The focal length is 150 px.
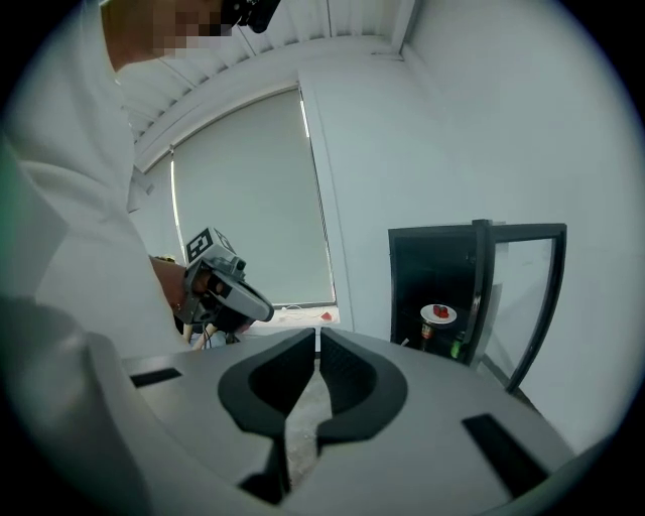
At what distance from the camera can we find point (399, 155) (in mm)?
852

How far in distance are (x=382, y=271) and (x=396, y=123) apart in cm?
107.3

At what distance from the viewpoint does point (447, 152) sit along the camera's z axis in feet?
2.54

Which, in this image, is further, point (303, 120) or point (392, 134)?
point (303, 120)

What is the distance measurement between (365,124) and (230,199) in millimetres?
1278

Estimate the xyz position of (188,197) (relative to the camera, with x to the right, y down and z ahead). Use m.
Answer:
(-1.474, -0.670, 1.298)

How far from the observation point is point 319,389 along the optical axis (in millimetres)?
924

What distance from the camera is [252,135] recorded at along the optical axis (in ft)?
3.57

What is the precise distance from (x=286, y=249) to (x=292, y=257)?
0.09m

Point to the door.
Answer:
(524,302)

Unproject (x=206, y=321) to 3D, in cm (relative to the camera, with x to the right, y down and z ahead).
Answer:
(-19.4, 10.7, 20.6)

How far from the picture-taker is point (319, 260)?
4.073 ft

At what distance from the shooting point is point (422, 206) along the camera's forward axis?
896mm

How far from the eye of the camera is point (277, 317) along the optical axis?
1.31 m

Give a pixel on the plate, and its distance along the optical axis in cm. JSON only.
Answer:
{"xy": [437, 312], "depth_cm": 53.6}

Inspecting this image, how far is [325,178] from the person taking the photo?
95.4 centimetres

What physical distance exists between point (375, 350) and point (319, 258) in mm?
1166

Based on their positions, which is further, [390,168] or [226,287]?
[390,168]

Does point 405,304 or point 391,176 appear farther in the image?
point 391,176
